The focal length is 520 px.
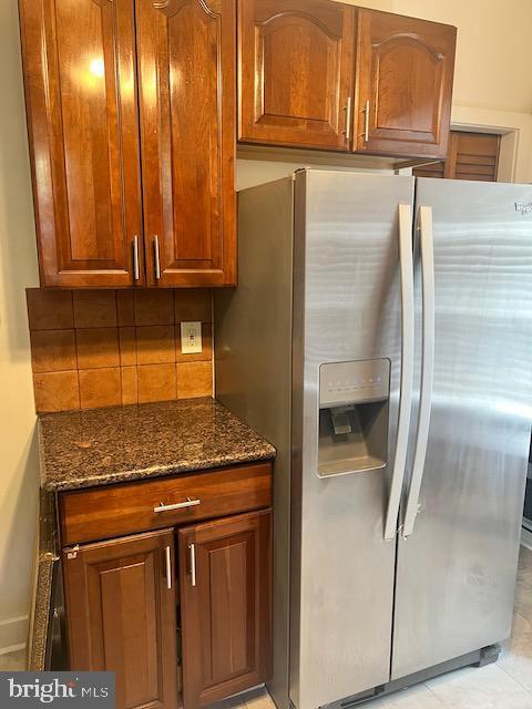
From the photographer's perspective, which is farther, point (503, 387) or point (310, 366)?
point (503, 387)

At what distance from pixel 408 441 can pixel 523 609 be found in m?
1.32

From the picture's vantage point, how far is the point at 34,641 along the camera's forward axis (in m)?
1.38

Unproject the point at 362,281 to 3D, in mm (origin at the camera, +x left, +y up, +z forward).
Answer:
(-273, 204, 1451)

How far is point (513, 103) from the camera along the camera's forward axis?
2568 millimetres

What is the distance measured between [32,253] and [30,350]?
35 cm

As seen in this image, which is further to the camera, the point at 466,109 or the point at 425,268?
the point at 466,109

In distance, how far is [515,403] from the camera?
1.75 m

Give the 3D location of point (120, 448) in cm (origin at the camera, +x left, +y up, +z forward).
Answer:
(45, -29, 158)

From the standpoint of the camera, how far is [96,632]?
4.83ft

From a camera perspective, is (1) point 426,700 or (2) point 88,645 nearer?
(2) point 88,645

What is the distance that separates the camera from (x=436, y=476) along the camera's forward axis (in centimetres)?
169

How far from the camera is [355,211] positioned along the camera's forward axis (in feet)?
4.60

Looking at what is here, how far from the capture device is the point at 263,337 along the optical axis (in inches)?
65.1

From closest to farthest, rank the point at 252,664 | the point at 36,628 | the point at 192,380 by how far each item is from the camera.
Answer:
the point at 36,628 → the point at 252,664 → the point at 192,380

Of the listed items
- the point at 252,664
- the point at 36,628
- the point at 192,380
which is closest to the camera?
the point at 36,628

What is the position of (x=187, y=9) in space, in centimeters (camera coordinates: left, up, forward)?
(23, 103, 154)

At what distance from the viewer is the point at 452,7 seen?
234 cm

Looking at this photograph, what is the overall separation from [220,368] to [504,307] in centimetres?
106

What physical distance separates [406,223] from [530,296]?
562 millimetres

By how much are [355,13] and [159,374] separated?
57.4 inches

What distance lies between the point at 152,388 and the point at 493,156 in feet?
6.94

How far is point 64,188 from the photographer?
1506 mm
